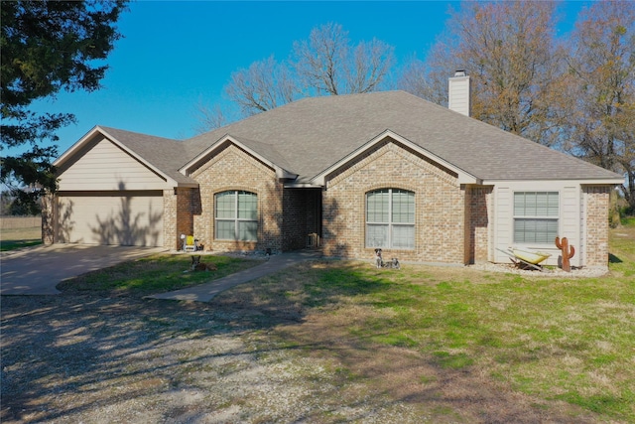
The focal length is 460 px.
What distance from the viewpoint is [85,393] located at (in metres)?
5.60

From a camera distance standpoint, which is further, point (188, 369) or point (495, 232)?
point (495, 232)

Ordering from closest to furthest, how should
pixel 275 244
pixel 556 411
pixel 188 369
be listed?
pixel 556 411
pixel 188 369
pixel 275 244

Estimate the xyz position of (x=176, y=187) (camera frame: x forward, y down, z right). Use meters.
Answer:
(18.20, -0.98, -5.56)

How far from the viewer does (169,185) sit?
60.1 feet

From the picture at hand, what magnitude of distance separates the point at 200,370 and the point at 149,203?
15273 millimetres

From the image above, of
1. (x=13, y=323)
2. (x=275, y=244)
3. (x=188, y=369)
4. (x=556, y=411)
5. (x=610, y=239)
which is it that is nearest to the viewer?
(x=556, y=411)

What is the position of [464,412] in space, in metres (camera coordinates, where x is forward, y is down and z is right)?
(5.11, 2.21, 1.63)

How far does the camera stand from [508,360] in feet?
22.2

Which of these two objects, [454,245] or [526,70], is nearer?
[454,245]

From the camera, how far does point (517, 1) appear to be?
35.2m

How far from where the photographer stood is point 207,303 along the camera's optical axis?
1034cm

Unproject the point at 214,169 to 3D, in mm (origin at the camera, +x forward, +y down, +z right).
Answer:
(18797, -1732, -4170)

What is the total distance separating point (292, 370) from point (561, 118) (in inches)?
1361

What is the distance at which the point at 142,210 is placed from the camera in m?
20.3

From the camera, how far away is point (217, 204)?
62.2 feet

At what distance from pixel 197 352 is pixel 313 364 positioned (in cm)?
184

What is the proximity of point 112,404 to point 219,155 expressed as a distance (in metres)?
14.2

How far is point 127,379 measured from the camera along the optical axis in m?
6.02

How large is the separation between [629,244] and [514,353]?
19303mm

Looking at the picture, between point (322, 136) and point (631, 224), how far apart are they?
2579 cm

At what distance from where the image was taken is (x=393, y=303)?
406 inches

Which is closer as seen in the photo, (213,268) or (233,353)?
(233,353)
